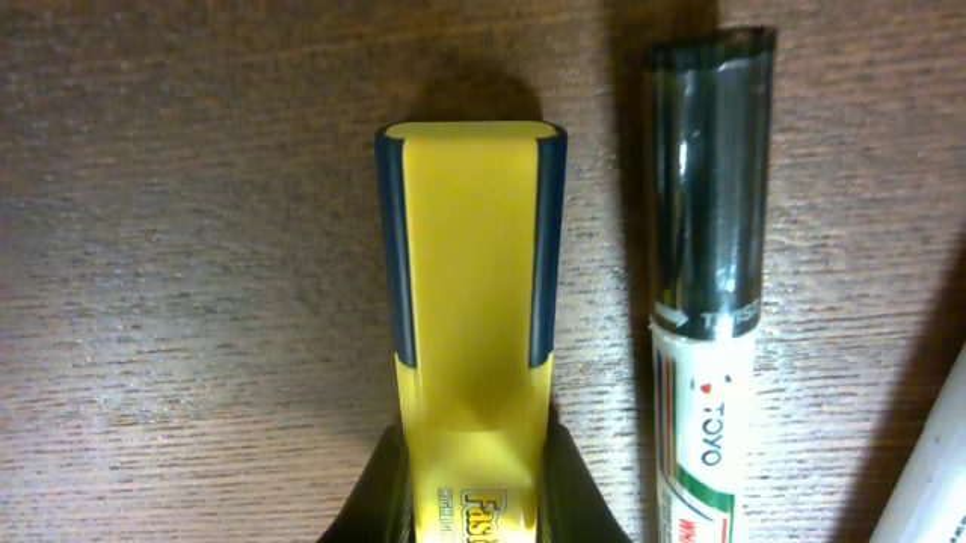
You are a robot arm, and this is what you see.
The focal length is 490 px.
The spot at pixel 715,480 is 1.5 centimeters above the tabletop.
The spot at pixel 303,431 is 0.0 centimeters above the tabletop.
